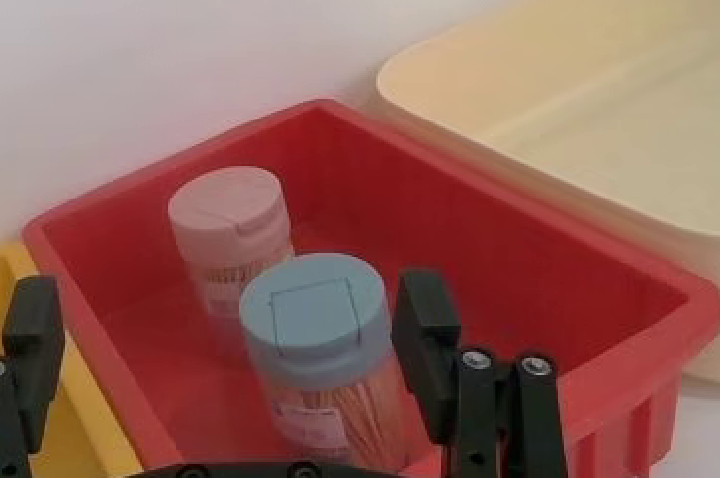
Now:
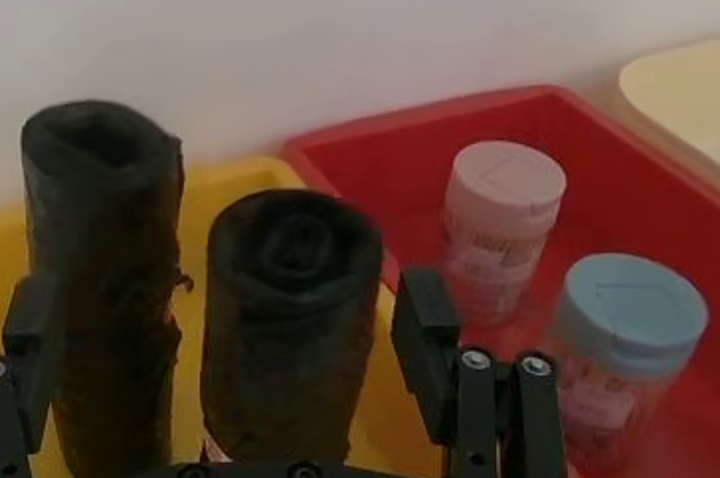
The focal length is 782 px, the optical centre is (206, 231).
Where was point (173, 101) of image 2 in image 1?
out of view
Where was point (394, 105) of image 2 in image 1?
[138, 161]
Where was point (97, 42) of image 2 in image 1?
out of view
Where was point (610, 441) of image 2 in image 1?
[347, 462]
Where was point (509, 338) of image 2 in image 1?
hidden
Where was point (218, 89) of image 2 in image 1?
out of view
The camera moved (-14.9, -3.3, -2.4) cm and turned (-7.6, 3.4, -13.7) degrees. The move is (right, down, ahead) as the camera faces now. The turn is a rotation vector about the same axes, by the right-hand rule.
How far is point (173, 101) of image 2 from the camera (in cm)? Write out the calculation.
Same point in image 1: out of view, so can't triangulate
Depth by eye ≈ 36.7 cm
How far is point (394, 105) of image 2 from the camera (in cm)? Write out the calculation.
Same point in image 1: (138, 161)
Lens distortion: small
With the camera's turn undone = (138, 161) rotated by (7.6, -3.4, 13.7) degrees = (121, 34)
Parallax in x = 121 - 394 = -273 px
Pixels from centre = 121 - 206 = -85 px
Depth = (focal length × move right - pixels from centre × move ahead) / parallax = (782 × (-14.9) - (-85) × (-2.4)) / (-273) = (-11651.8 - 204) / (-273) = -11855.8 / (-273) = 43.4 cm
